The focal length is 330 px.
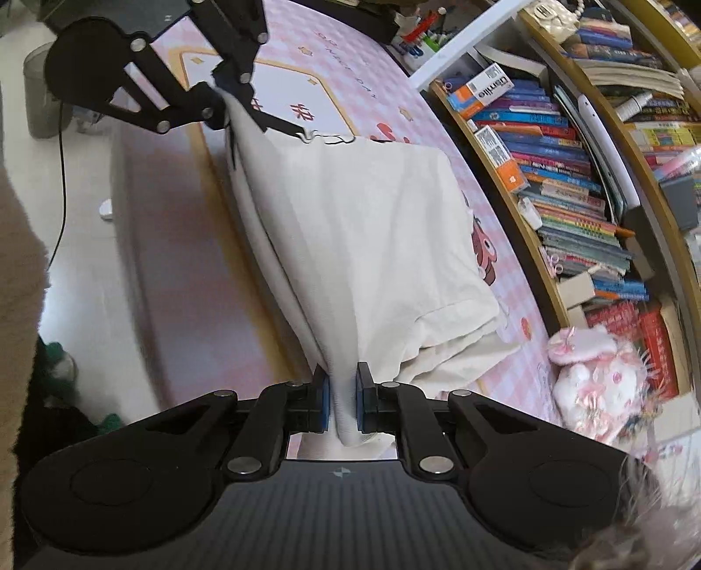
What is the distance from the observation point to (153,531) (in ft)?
0.111

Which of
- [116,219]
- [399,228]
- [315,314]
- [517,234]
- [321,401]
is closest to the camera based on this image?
[321,401]

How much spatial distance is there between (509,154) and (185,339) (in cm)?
66.0

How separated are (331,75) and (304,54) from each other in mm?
52

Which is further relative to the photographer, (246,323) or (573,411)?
(573,411)

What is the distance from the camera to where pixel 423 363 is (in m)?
0.211

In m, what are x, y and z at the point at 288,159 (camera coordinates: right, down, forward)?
(-0.035, -0.090, 0.209)

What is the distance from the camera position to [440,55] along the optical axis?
55.9 cm

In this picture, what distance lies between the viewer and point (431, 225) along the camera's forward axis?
0.283 m

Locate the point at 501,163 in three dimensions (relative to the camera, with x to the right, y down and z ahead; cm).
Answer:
(32.2, -25.7, 56.1)

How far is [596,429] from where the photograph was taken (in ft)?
1.281

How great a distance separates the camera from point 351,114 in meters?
0.359

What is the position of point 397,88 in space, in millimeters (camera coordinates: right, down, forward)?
(110, -390, 533)

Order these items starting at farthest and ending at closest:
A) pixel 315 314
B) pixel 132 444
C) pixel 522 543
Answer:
pixel 315 314 > pixel 132 444 > pixel 522 543

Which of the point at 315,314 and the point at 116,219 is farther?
the point at 116,219

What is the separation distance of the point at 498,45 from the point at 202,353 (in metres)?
0.854

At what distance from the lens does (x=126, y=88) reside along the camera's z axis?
4.25 inches

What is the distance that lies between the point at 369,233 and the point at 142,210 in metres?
0.153

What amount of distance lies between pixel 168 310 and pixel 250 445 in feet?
0.384

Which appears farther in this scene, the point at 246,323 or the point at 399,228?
the point at 399,228

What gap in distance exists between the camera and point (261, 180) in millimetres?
130

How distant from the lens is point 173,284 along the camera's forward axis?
160 mm

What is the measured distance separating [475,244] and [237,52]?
384 millimetres
